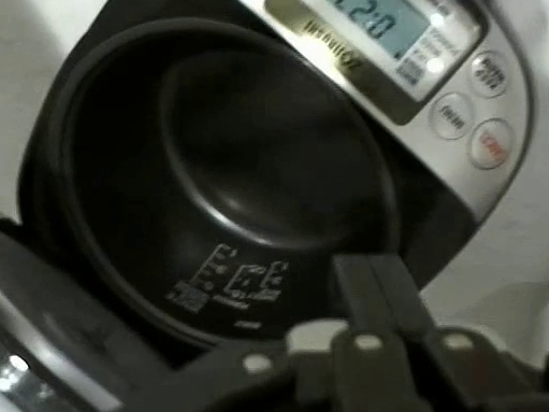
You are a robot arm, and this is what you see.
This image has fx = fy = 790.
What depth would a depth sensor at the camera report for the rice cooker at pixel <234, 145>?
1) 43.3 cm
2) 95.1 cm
1
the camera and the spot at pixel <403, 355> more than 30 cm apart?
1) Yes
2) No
2
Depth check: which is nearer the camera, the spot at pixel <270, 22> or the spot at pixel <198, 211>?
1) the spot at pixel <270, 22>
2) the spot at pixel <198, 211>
1
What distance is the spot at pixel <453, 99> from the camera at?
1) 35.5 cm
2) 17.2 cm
1
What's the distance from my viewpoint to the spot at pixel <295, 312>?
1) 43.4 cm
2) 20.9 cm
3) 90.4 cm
1
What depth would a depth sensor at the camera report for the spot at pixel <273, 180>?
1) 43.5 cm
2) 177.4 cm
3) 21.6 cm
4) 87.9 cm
1
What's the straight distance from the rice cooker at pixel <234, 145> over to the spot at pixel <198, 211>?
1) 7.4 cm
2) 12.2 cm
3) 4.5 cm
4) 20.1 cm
3
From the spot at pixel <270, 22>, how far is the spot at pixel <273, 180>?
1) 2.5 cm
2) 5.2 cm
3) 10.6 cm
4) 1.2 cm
3
